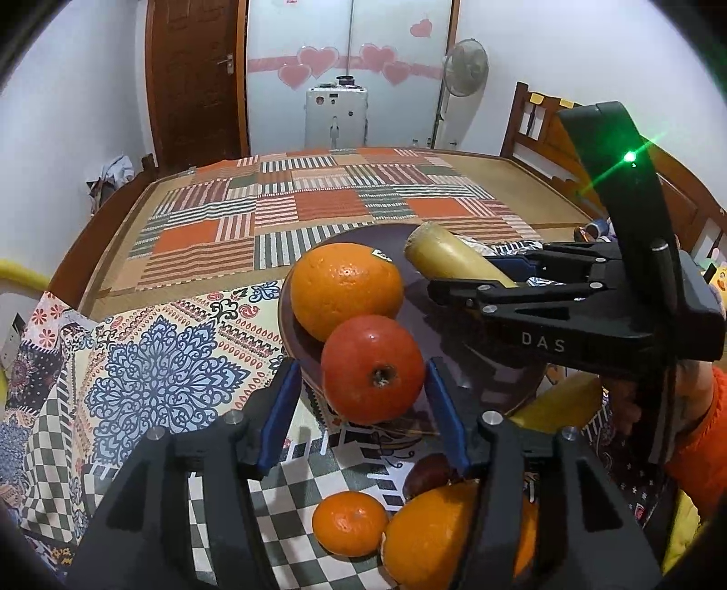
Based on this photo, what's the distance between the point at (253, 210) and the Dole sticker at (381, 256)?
Around 0.641 m

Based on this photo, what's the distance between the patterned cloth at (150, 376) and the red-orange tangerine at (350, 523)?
Around 0.166 m

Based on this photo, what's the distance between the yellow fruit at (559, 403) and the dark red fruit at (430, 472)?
Around 0.083 m

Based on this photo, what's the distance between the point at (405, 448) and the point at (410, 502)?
Around 0.052 m

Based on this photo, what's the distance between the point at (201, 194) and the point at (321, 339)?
Around 0.862 m

